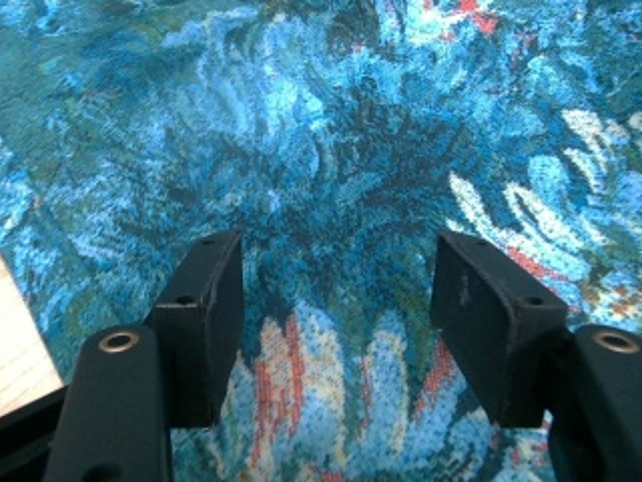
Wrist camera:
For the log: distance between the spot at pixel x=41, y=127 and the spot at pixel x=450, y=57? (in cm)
11.3 centimetres
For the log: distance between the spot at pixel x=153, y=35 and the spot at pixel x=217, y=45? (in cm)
1.9 centimetres
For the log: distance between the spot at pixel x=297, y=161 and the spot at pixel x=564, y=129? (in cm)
6.9 centimetres
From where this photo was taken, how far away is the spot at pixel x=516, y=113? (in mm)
117 millimetres
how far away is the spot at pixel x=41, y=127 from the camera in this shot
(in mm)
108 millimetres
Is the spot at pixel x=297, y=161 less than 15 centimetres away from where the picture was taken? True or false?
True
